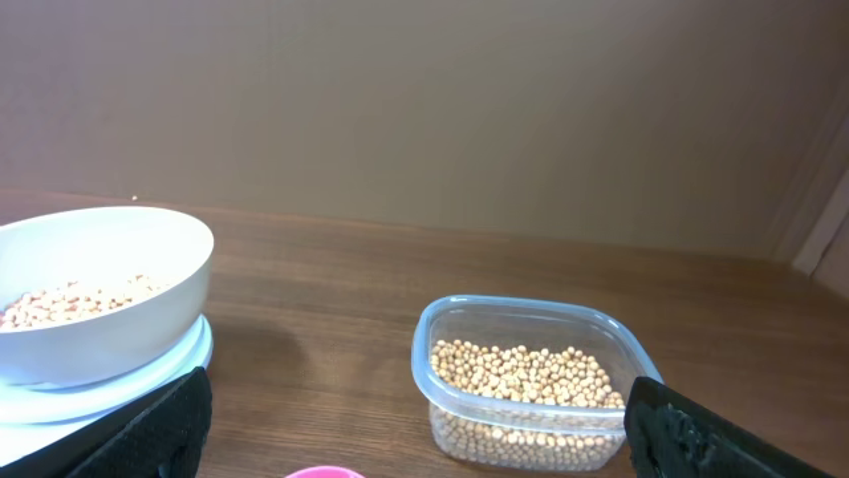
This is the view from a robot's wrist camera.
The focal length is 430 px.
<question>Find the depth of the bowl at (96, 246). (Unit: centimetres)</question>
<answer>around 35.5 cm</answer>
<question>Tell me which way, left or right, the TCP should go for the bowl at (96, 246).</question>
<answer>left</answer>
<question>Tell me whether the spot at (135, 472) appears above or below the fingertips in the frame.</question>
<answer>below</answer>
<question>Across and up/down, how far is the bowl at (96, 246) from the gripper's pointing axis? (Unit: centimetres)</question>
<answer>27.2 cm left, 8.2 cm down</answer>
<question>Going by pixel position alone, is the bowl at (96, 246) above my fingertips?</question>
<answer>yes</answer>
